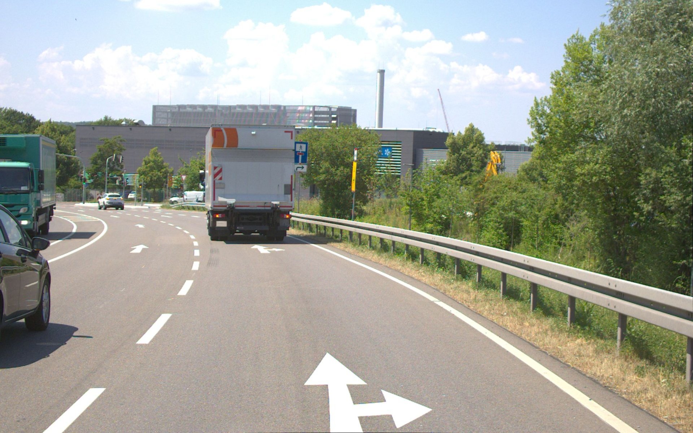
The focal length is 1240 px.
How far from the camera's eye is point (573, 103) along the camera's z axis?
3987 centimetres

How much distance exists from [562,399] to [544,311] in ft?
20.1

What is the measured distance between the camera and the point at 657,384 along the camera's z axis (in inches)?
398

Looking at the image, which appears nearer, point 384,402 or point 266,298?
point 384,402

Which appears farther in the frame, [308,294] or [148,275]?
[148,275]

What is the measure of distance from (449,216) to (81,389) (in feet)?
206

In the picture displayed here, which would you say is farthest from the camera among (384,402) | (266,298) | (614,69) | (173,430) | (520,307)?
(614,69)

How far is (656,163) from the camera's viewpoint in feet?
124

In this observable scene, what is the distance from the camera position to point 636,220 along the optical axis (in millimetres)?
45032

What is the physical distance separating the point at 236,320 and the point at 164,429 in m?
6.70

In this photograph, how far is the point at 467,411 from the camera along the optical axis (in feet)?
29.0

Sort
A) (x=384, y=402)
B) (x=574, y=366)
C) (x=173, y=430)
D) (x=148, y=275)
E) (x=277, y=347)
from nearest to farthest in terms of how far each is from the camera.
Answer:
(x=173, y=430), (x=384, y=402), (x=574, y=366), (x=277, y=347), (x=148, y=275)

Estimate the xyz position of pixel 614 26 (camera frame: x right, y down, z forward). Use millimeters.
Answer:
(9015, -6165, 41231)

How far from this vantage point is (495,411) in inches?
347

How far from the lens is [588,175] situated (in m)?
40.6

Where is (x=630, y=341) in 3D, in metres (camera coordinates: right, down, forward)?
(2.67, 1.20, 11.55)

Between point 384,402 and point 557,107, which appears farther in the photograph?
point 557,107

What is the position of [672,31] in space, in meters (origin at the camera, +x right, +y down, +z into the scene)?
(10.50, -5.73, 39.49)

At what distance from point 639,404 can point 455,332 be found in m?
4.84

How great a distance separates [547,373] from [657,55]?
27451 mm

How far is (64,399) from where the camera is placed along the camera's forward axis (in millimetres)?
9152

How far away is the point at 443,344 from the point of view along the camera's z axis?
41.9 feet

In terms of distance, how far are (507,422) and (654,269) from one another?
116 ft
